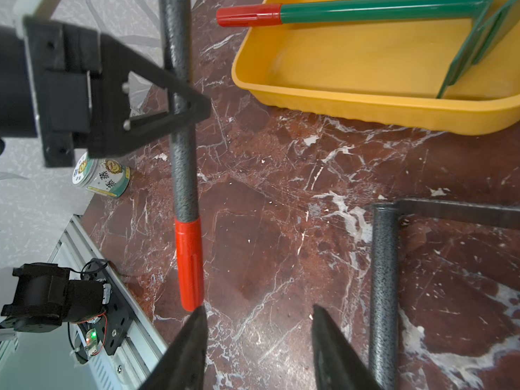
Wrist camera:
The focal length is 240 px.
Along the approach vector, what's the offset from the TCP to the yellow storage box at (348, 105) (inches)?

Looks like 8 in.

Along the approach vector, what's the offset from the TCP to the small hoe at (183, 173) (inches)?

Looks like 5 in.

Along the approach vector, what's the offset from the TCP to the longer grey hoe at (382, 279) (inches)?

Looks like 4 in.

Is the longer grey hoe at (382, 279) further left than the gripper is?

nope

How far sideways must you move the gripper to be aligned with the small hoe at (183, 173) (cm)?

About 7 cm left, I think.

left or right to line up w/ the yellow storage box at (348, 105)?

Right!

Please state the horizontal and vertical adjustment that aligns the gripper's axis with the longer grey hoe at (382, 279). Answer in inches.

Shift 4 in right and 3 in down.

